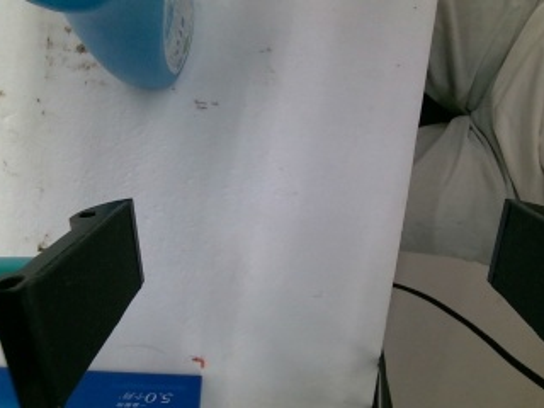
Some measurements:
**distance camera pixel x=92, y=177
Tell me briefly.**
Relative to the camera, pixel x=92, y=177 sits at a depth of 25.0 cm.

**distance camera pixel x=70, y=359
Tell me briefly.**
Relative to the camera, pixel x=70, y=359 sits at a depth of 6.7 cm.

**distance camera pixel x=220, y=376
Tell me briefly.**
Relative to the camera, pixel x=220, y=376 sits at a depth of 28.1 cm.

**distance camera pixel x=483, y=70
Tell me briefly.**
Relative to the camera, pixel x=483, y=70 sits at a depth of 42.9 cm.

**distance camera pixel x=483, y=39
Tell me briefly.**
Relative to the camera, pixel x=483, y=39 sits at a depth of 41.4 cm.

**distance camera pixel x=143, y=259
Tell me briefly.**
Relative to the camera, pixel x=143, y=259 sits at a depth of 26.2 cm.

